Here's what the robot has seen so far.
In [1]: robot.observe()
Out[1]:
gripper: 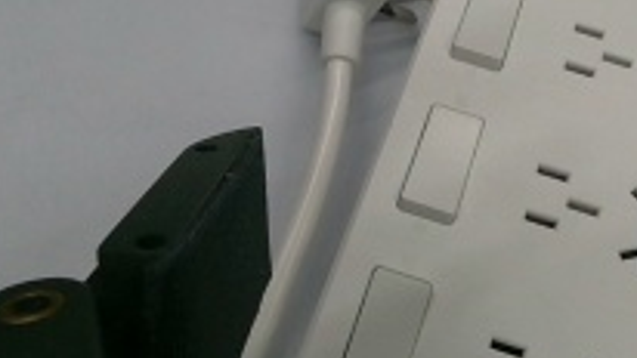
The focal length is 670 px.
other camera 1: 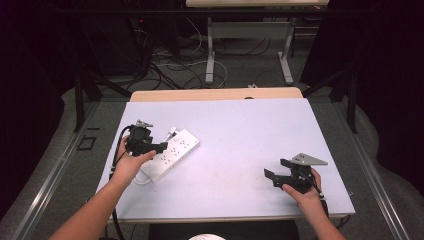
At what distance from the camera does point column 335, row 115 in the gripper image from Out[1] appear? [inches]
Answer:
Its depth is about 6.7in.
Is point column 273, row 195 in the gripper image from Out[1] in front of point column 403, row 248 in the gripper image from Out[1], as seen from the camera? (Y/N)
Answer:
N
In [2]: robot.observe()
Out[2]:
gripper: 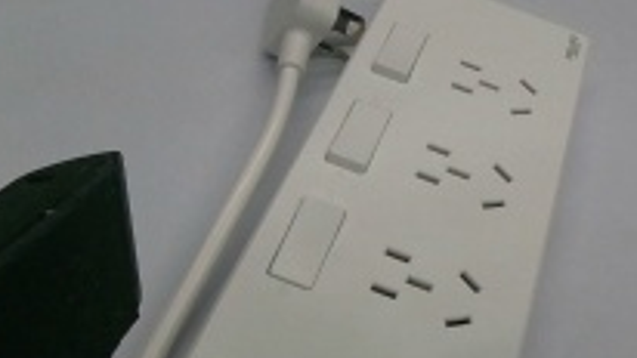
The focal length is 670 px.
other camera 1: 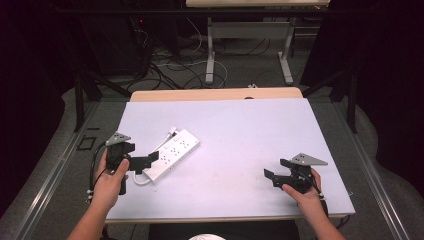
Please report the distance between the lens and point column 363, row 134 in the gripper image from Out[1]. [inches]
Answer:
Point column 363, row 134 in the gripper image from Out[1] sits about 7.5in away.
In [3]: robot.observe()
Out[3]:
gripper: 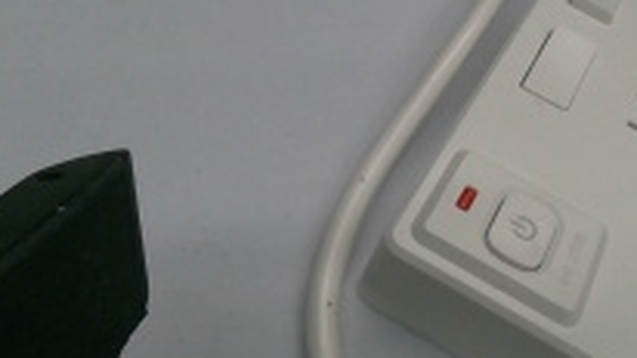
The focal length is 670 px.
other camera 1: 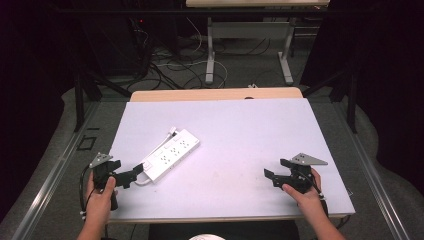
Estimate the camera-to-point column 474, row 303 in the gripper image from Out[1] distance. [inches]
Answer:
Roughly 5.7in from the viewpoint.
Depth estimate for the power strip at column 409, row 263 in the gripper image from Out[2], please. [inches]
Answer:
The power strip at column 409, row 263 in the gripper image from Out[2] sits about 7.8in away.
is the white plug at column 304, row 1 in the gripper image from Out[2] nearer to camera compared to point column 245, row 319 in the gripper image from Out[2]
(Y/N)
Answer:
N
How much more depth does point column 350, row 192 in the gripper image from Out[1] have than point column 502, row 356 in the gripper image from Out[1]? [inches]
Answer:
Point column 350, row 192 in the gripper image from Out[1] is 1.7in farther back.
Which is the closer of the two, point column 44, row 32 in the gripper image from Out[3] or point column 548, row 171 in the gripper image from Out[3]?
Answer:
Point column 548, row 171 in the gripper image from Out[3] is closer.
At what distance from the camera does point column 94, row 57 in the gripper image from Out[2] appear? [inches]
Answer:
Roughly 10.5in from the viewpoint.
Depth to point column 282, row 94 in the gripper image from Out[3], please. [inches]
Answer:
Looks like 7.4in.
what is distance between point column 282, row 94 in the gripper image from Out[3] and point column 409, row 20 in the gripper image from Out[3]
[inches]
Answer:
I'd say 2.2in.
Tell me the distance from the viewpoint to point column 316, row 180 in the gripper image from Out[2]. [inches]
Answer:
I'd estimate 8.4in.
